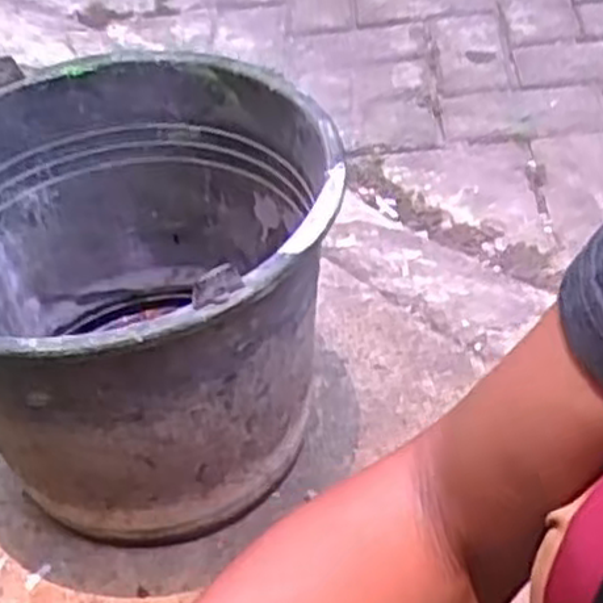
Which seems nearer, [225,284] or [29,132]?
[225,284]

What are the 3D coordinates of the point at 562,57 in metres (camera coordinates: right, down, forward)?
(0.373, -0.349, 1.386)

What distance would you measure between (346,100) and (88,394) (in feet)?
2.878

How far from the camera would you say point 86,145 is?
2.475ft

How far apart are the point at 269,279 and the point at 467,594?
0.229 meters

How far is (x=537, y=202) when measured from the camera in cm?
114.2

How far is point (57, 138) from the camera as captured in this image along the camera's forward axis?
0.749 m

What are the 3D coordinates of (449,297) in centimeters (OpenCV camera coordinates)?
(14.3, -0.4, 92.2)

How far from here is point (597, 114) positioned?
1.261 metres

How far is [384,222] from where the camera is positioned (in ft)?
3.616

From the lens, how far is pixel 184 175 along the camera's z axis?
2.518 ft

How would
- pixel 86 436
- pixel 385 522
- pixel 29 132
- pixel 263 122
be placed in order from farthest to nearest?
pixel 29 132
pixel 263 122
pixel 86 436
pixel 385 522

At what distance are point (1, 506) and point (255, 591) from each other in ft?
1.510

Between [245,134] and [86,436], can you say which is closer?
[86,436]

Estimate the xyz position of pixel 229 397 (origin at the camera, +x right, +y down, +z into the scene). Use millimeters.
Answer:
(-45, 60, 592)

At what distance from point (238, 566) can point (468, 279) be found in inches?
26.26

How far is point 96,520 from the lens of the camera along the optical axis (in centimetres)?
66.1

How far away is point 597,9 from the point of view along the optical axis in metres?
1.463

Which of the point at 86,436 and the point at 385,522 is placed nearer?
the point at 385,522

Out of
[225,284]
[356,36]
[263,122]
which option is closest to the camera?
[225,284]

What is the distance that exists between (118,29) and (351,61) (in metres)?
0.436

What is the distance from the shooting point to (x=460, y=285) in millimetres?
947

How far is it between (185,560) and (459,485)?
16.02 inches
